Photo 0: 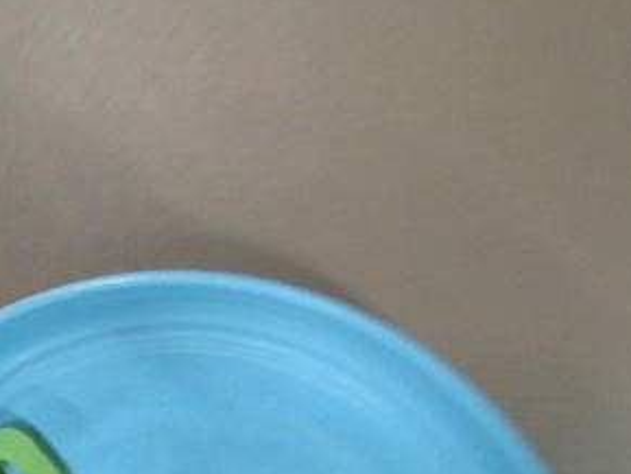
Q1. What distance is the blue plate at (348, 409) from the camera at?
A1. 0.211 m

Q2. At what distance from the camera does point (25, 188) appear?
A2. 0.219 m

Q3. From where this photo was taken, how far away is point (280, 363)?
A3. 0.210 m

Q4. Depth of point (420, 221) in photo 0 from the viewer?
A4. 0.226 m

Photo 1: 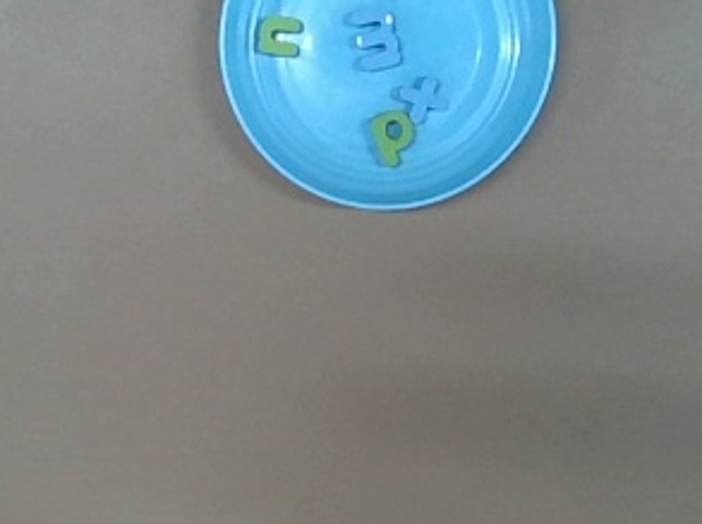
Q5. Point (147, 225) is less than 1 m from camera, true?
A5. Yes

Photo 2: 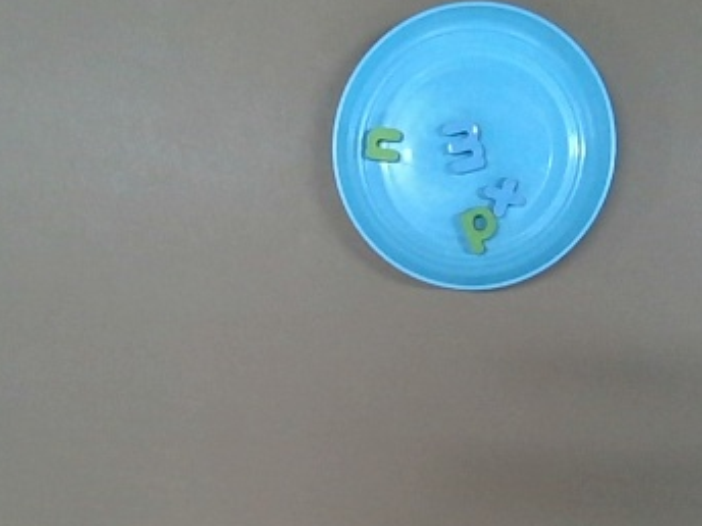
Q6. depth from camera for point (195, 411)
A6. 0.615 m

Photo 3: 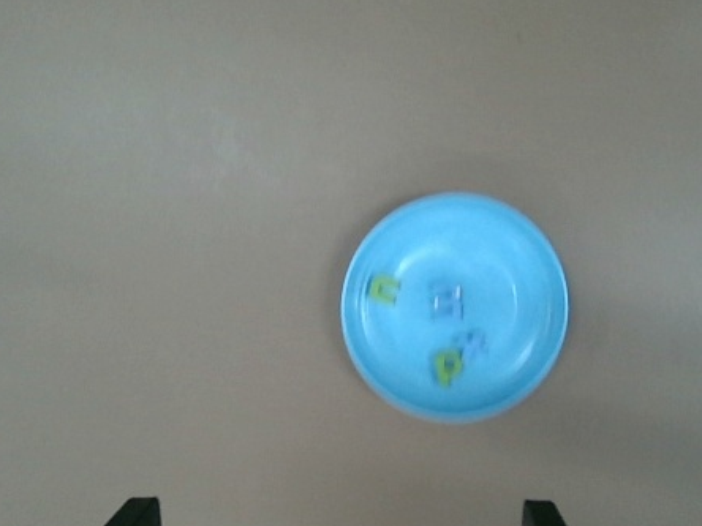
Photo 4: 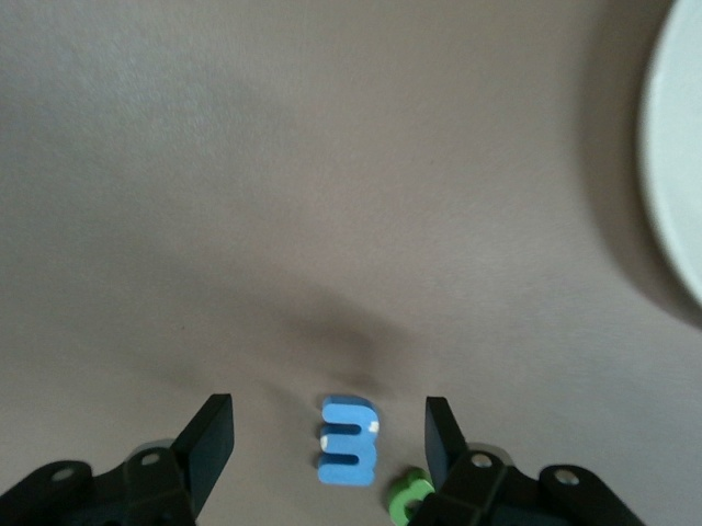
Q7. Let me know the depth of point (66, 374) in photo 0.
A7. 0.207 m

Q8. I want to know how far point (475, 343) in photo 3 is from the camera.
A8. 0.555 m

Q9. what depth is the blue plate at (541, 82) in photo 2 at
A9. 0.576 m

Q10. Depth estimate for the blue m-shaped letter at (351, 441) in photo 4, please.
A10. 0.176 m

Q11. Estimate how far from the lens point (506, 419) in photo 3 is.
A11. 0.563 m

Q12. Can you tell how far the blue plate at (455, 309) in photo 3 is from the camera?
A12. 0.554 m

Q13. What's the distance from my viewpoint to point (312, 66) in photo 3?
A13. 0.557 m

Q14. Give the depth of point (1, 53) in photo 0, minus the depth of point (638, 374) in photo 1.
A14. -0.400 m

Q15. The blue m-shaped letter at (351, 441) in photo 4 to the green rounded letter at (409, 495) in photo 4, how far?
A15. 0.036 m

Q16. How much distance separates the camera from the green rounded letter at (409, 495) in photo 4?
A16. 0.181 m

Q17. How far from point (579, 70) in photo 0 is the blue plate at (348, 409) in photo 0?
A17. 0.104 m

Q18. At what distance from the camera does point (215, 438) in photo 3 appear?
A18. 0.584 m

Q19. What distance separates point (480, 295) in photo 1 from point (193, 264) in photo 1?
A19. 0.186 m

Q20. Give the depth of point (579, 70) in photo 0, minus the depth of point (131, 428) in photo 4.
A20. 0.050 m

